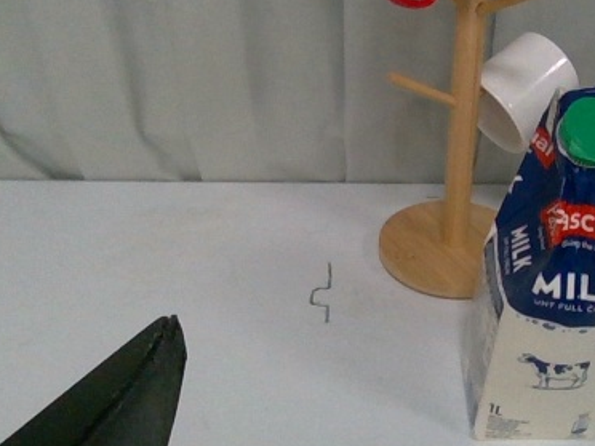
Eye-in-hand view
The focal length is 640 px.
Input: From where this photo was taken, how far away is the surface at [575, 133] (inches)? Use a full sentence.
Output: From where the picture was taken, the surface at [575, 133] is about 10.7 in away.
Input: How far into the scene is the surface at [280, 10], counting from the camera (inches)? Use a full sentence.
Output: The photo places the surface at [280, 10] at a depth of 20.2 in.
Input: Camera-to-surface at [131, 445] range (inches)? Use a full sentence.
Output: Measured from the camera, the surface at [131, 445] is 3.4 in away.
Input: Please give distance of the surface at [575, 133] from the surface at [490, 434]. (in inches) Use a full sentence.
Output: Taking depth into account, the surface at [575, 133] and the surface at [490, 434] are 7.7 in apart.
Input: Verify: the surface at [138, 133] has smaller depth from the camera than the surface at [490, 434]. True or false?
Output: False
Input: From this vantage point, how far off is the surface at [24, 398] (inches)? Use a full sentence.
Output: In this image, the depth of the surface at [24, 398] is roughly 17.1 in.
Input: What is the depth value of the surface at [63, 168] (inches)? Use a full sentence.
Output: In camera coordinates, the surface at [63, 168] has a depth of 26.0 in.
